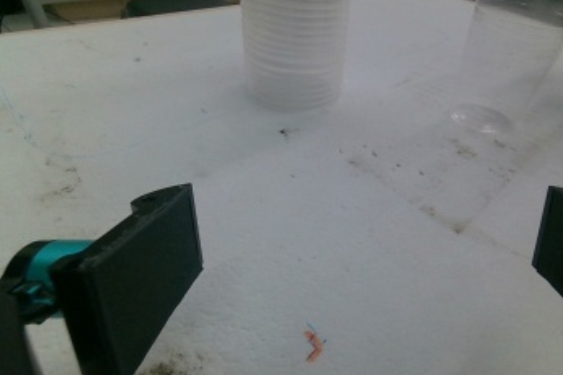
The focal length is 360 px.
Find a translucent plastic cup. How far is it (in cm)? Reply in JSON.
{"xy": [294, 26], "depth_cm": 20.7}
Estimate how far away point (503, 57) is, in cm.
22.0
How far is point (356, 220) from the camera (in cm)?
17.2
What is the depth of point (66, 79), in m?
0.246
